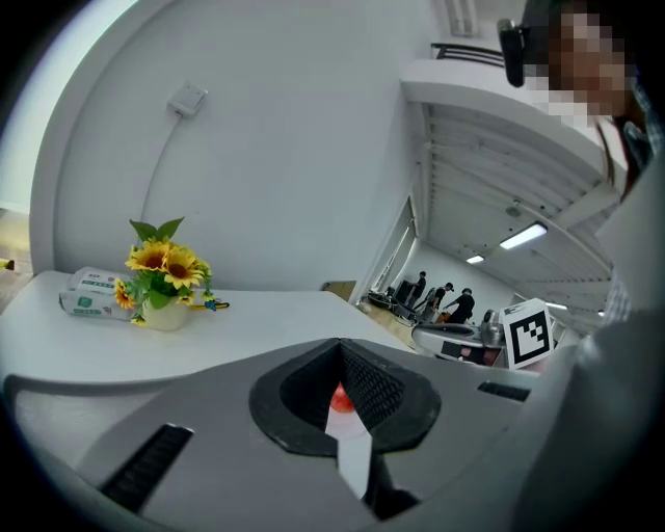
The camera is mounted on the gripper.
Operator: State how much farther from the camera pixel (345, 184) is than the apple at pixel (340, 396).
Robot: 0.64 metres
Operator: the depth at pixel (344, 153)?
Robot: 0.74 metres
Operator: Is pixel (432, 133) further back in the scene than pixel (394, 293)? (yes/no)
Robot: no
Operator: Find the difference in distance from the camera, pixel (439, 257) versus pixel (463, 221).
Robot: 1.41 metres
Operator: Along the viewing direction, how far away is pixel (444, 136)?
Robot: 1.25 metres
